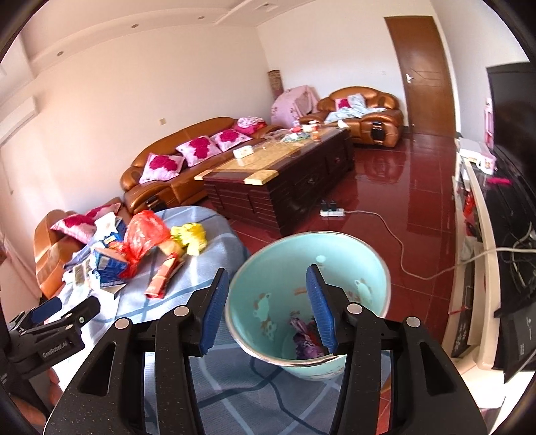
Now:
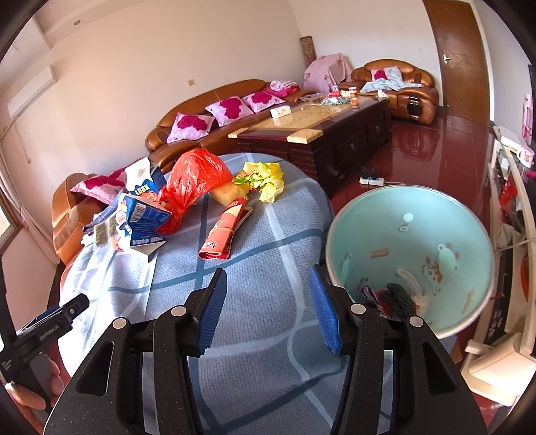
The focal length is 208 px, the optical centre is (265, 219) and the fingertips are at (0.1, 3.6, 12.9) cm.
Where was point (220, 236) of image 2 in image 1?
[157, 282]
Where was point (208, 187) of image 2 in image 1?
[153, 243]
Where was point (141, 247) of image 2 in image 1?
[108, 288]
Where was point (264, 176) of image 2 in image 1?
[185, 237]
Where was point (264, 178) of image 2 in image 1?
[186, 238]
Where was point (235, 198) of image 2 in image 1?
[171, 252]
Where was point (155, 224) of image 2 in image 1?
[117, 271]
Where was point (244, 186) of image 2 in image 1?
[179, 242]
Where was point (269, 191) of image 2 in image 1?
[192, 247]
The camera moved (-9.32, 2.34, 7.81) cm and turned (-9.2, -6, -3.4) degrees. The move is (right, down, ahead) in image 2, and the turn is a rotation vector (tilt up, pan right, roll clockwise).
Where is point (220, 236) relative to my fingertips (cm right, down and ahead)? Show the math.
Same point in image 1: (157, 282)
Lens distortion: too large to triangulate
Depth by eye ≈ 24.7 cm
Right of the camera ≈ -5.5 cm
Down from the camera ≈ 2.0 cm
Offset = (right, down, depth) - fingertips = (-5.5, 2.0, 24.7) - (0.1, 3.6, 12.9) = (-5.6, -1.6, 11.8) cm
Between the fingers? no
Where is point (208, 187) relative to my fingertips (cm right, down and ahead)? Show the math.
Same point in image 1: (153, 243)
Lens distortion: too large to triangulate
Depth by eye ≈ 30.2 cm
Right of the camera ≈ -8.5 cm
Down from the camera ≈ -4.8 cm
Offset = (right, down, depth) - fingertips = (-8.5, -4.8, 30.2) - (0.1, 3.6, 12.9) = (-8.6, -8.4, 17.3) cm
Between the fingers? no
